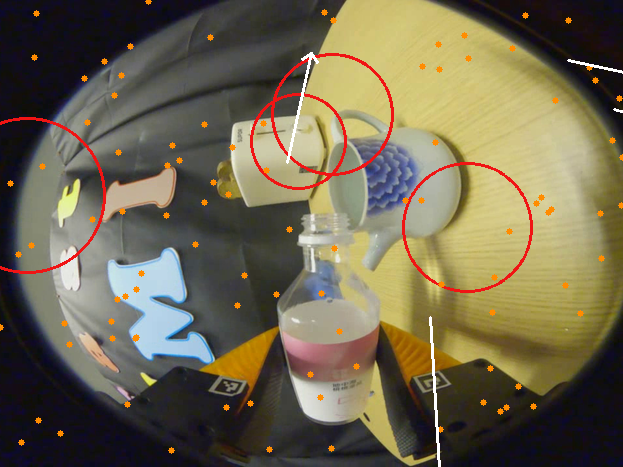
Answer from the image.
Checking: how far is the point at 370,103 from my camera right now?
Around 6.8 inches.
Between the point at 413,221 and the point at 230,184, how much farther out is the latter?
Depth difference is 11.2 inches.
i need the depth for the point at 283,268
Around 20.7 inches.
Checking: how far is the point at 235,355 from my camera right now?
Roughly 3.7 inches from the viewpoint.
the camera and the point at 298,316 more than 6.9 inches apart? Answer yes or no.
No
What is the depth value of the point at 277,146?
12.0 inches or so.
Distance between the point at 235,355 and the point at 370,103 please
The distance is about 10.6 inches.
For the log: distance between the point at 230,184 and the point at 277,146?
Somewhere around 5.9 inches.
